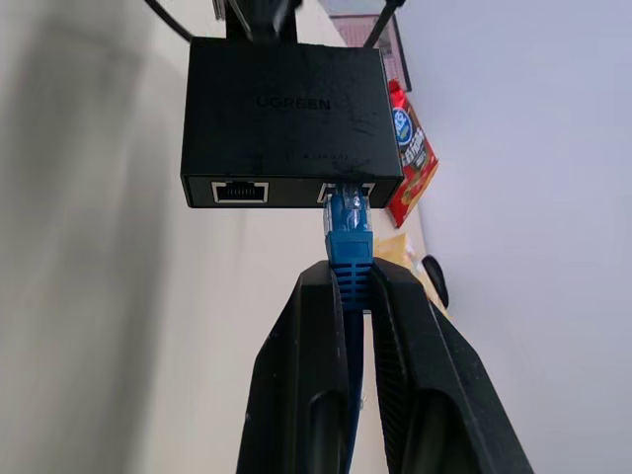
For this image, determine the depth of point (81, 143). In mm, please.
190 mm
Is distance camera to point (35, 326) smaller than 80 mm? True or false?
False
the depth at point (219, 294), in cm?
24.1 cm
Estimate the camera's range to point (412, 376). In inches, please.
2.4 in
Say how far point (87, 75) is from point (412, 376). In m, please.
0.223 m
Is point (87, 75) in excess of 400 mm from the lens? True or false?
False
